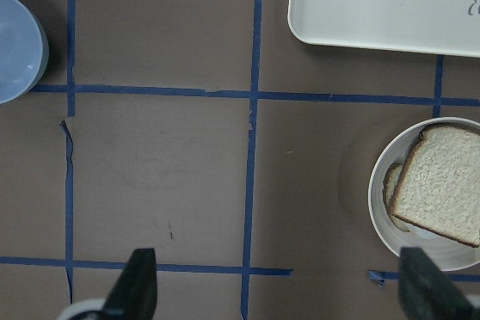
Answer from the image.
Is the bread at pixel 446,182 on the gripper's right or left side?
To grasp the bread at pixel 446,182, the jaws have to slide right.

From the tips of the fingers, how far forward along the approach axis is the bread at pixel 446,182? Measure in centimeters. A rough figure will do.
Looking down the gripper's axis, the fingertips are behind the bread at pixel 446,182 by 33cm.

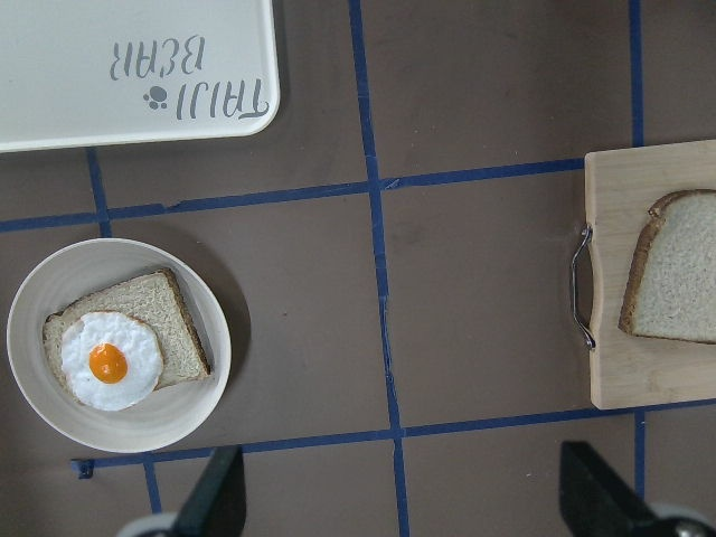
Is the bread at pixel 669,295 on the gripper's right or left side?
To grasp the bread at pixel 669,295, the jaws have to slide right.

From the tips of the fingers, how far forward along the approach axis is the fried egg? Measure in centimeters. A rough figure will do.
Looking down the gripper's axis, the fingertips are behind the fried egg by 29cm.

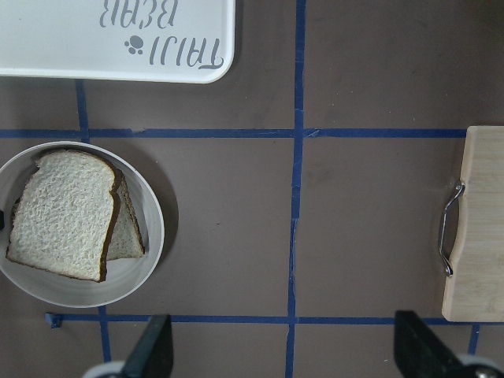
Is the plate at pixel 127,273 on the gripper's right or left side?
To grasp the plate at pixel 127,273, the jaws have to slide left.

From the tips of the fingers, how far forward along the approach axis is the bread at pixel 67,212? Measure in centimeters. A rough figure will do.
Looking down the gripper's axis, the fingertips are behind the bread at pixel 67,212 by 25cm.

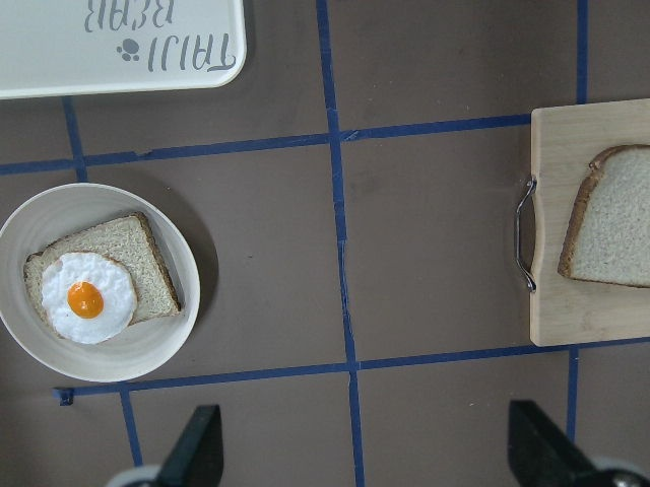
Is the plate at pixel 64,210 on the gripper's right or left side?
To grasp the plate at pixel 64,210, the jaws have to slide left.

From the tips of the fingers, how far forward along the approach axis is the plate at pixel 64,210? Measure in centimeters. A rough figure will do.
Looking down the gripper's axis, the fingertips are behind the plate at pixel 64,210 by 29cm.

